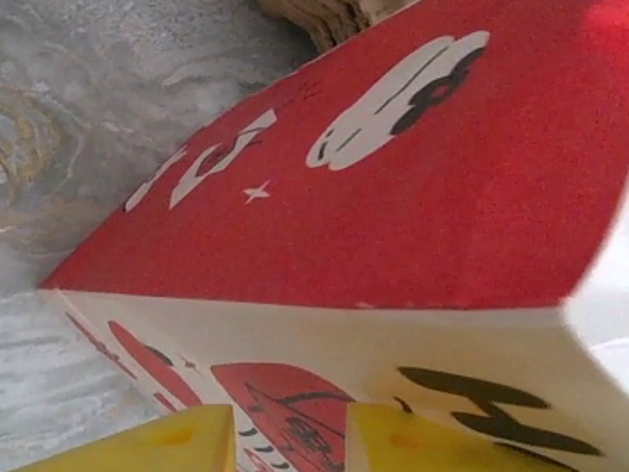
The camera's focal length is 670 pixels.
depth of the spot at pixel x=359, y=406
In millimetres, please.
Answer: 88 mm
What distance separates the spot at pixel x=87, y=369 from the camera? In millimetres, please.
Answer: 284 mm
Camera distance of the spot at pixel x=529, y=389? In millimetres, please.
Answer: 64 mm
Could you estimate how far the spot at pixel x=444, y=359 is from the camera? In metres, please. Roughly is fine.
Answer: 0.07 m
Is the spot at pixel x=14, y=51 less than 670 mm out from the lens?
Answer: Yes
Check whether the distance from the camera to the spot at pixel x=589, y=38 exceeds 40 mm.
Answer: Yes
